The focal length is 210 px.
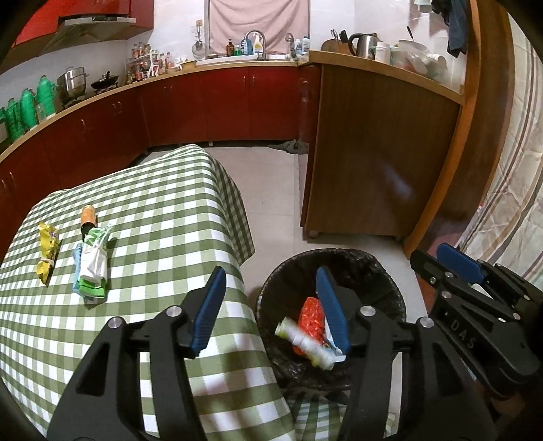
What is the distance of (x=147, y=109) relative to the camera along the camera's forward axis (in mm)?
1498

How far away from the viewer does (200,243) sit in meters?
0.196

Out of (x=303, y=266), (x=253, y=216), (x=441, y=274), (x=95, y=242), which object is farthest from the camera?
(x=253, y=216)

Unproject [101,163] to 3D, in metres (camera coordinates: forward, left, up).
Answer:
(1.139, 1.275, 0.419)

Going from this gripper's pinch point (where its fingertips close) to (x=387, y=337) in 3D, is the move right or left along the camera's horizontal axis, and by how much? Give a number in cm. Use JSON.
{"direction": "right", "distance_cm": 4.1}

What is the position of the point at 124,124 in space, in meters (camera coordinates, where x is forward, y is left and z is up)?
(1.300, 1.248, 0.796)

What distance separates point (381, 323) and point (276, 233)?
0.944 meters

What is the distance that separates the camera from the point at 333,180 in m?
0.729

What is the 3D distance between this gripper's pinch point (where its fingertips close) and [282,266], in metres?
0.182

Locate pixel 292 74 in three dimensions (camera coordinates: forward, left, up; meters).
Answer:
(1.345, -0.154, 1.124)

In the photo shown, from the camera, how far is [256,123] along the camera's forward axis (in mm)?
1643

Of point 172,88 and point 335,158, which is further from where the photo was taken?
point 172,88

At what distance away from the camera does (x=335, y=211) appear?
824 millimetres

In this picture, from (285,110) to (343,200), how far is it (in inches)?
44.73

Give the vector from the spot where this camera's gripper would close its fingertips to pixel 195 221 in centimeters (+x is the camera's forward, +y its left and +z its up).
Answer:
(9.0, 8.4, 3.3)

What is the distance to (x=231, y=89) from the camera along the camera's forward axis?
142.8 centimetres

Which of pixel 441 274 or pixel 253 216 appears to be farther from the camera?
pixel 253 216

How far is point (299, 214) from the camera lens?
110.6 cm

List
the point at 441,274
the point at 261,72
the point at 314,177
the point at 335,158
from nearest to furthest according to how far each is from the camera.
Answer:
1. the point at 441,274
2. the point at 335,158
3. the point at 314,177
4. the point at 261,72

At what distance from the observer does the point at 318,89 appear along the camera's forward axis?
0.537 metres

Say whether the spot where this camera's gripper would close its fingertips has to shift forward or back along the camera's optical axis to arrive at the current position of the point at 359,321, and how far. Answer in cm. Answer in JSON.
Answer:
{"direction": "back", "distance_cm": 6.0}

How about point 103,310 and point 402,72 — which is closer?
point 103,310

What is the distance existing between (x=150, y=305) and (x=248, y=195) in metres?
1.119

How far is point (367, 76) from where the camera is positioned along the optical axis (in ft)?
1.526

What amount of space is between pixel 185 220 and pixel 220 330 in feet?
0.435

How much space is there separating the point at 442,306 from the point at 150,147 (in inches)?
91.10

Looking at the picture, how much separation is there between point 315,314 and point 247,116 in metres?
1.667
